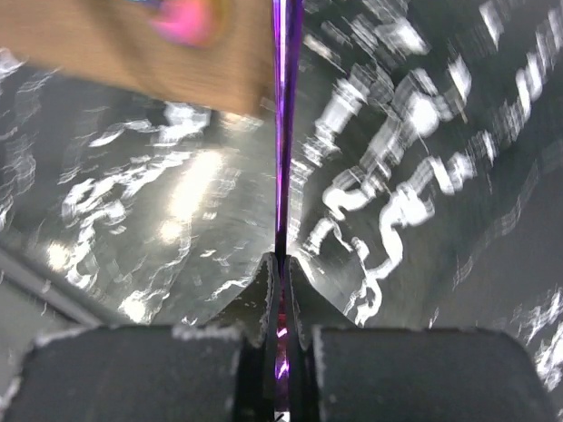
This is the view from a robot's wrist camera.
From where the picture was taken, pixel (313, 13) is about 23.1 centimetres away.
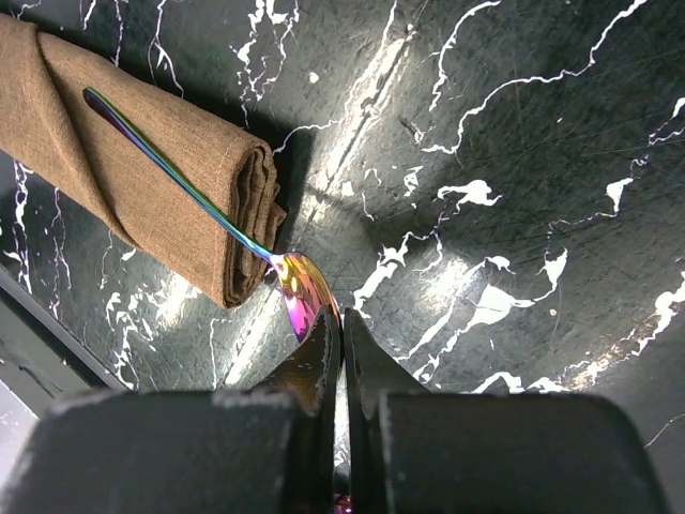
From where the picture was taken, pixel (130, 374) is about 33.0 centimetres away.
